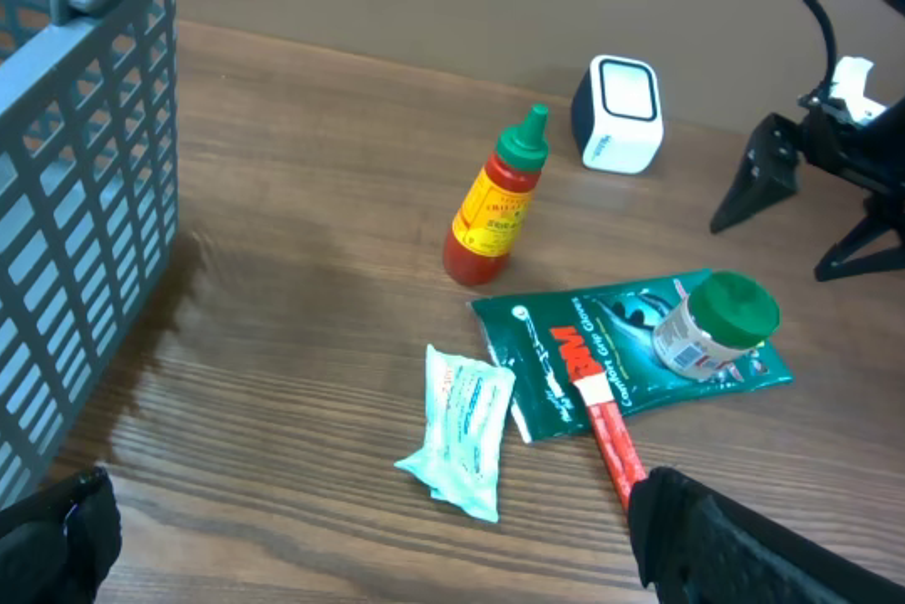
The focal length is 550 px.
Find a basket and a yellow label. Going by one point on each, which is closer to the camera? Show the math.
Basket: pixel (9, 94), depth ~ 18.7 cm
Yellow label: pixel (486, 225), depth ~ 46.9 cm
Comparison: 18.7 < 46.9
Closer to the camera: basket
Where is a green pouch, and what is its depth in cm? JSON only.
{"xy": [612, 312], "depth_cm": 52.2}
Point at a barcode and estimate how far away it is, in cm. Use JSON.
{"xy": [687, 358], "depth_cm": 47.6}
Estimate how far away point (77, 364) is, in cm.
34.5
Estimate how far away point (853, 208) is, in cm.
72.5
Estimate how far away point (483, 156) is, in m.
0.651
